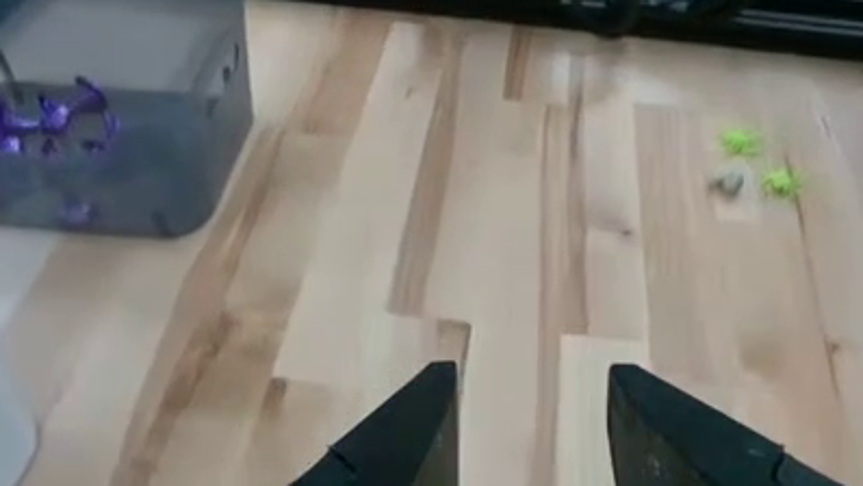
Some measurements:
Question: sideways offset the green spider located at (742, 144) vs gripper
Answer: 0.160 m to the right.

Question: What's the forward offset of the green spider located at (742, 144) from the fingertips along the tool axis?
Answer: Around 0.348 m.

